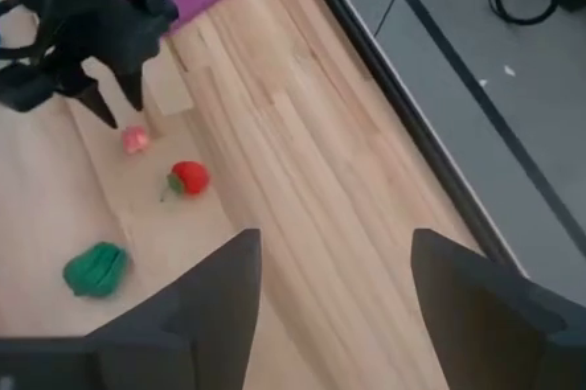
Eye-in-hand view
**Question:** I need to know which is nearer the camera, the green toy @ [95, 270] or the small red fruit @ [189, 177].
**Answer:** the green toy

